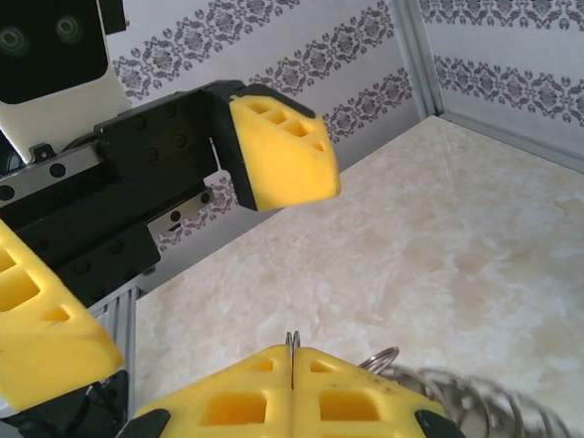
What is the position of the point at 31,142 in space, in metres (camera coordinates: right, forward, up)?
(-0.102, 0.152, 0.030)

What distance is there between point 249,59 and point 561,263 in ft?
1.838

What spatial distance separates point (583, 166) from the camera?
0.544 m

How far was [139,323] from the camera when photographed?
2.333ft

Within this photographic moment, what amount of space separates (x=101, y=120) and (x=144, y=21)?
53.4cm

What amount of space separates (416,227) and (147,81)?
0.494m

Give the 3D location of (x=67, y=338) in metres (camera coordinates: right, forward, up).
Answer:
(-0.054, 0.092, -0.028)

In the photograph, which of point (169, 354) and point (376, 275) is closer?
point (376, 275)

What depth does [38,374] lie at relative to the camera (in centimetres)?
9.7

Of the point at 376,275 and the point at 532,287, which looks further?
the point at 376,275

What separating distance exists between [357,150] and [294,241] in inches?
10.73

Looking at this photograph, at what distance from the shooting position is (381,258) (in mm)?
566

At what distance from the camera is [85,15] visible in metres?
0.139

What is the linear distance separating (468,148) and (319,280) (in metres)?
0.344

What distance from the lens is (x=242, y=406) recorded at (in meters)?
0.072

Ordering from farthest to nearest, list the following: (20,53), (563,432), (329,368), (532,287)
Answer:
1. (532,287)
2. (563,432)
3. (20,53)
4. (329,368)

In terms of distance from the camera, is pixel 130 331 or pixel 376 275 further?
pixel 130 331

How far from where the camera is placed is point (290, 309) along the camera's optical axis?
572 millimetres

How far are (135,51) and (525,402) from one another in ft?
2.270

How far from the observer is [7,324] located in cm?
9.2

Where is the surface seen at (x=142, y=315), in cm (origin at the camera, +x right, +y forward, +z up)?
(-27.9, 72.7, -18.0)

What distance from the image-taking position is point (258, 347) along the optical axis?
21.51 inches

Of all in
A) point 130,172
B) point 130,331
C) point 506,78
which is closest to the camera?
point 130,172
